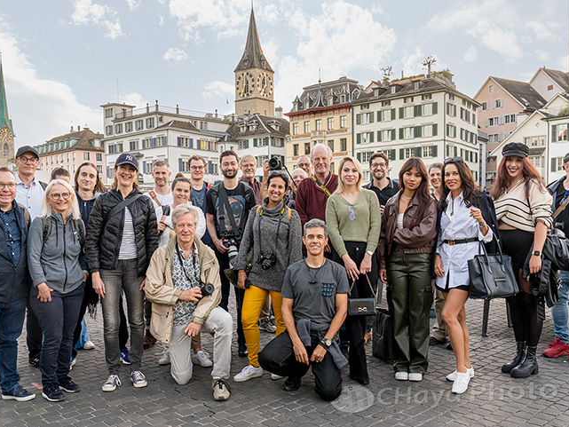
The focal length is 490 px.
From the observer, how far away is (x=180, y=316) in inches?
202

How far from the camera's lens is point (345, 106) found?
57.5m

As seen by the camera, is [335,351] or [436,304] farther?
[436,304]

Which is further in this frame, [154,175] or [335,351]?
[154,175]

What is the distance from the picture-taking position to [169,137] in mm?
64444

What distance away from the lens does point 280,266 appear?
5274 millimetres

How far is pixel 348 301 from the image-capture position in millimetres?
5027

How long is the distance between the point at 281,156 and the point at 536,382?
62.6m

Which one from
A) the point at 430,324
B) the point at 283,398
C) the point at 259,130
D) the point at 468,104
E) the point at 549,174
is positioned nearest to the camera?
the point at 283,398

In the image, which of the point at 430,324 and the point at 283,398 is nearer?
the point at 283,398

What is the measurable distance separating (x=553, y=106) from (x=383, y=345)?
49.6 meters

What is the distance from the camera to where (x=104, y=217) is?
197 inches

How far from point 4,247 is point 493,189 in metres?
5.04

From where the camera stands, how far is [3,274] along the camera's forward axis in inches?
176

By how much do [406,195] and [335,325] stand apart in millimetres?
1626

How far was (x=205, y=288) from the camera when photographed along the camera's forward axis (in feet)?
16.9

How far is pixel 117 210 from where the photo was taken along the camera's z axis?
4.99m

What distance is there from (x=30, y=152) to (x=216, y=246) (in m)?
2.45

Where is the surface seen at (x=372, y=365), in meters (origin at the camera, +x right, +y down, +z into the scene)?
(1.01, 1.74, 5.63)

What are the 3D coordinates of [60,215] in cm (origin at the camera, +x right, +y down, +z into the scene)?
(-223, 2, 483)

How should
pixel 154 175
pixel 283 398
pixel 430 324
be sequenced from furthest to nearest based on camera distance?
1. pixel 430 324
2. pixel 154 175
3. pixel 283 398

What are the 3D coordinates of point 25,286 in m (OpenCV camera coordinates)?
(-2.53, 0.71, 4.71)

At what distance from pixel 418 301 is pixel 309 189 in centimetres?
183
